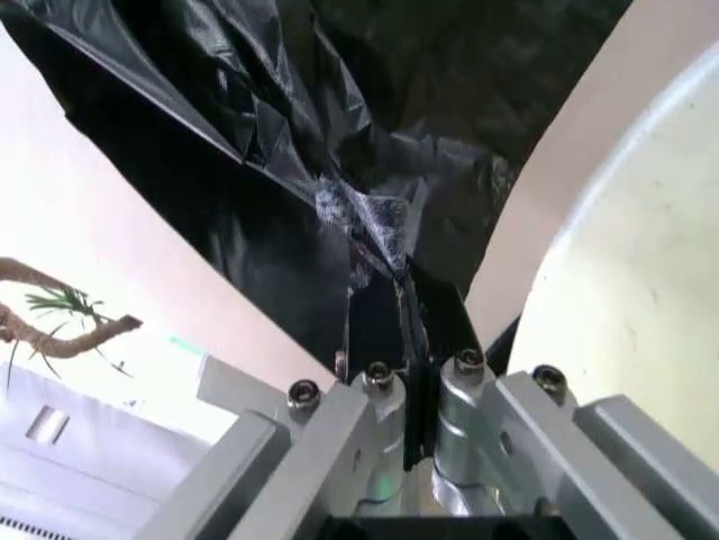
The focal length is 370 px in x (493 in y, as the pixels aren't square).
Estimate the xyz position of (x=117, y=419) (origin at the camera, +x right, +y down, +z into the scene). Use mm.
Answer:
(-745, 344, 1110)

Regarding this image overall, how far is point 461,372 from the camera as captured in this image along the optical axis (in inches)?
3.65

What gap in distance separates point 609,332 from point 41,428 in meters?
1.35

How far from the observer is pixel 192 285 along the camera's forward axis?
0.60 m

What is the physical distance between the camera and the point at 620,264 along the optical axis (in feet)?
0.69

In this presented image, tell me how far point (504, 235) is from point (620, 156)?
0.30m

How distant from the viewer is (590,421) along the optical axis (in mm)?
77

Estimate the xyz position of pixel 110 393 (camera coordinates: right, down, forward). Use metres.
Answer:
(-0.775, 0.288, 1.123)

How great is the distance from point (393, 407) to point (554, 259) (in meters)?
0.17

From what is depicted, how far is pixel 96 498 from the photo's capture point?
3.275ft

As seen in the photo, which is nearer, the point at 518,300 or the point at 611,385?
the point at 611,385

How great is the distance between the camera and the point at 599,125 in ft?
1.31

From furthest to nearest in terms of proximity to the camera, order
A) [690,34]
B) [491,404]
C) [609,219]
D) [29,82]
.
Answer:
[29,82] → [690,34] → [609,219] → [491,404]

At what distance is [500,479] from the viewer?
8.3 cm

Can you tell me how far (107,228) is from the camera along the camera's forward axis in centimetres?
55.4

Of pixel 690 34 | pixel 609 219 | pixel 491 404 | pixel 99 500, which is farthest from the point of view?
pixel 99 500

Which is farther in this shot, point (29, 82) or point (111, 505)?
point (111, 505)

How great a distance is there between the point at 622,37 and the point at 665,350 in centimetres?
25.8

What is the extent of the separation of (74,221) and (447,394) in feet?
2.15

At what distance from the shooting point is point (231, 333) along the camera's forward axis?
2.123 feet

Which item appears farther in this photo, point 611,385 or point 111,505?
point 111,505

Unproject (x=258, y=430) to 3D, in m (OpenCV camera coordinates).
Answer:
(-0.021, 0.025, 0.076)

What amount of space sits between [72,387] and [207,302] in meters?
0.80
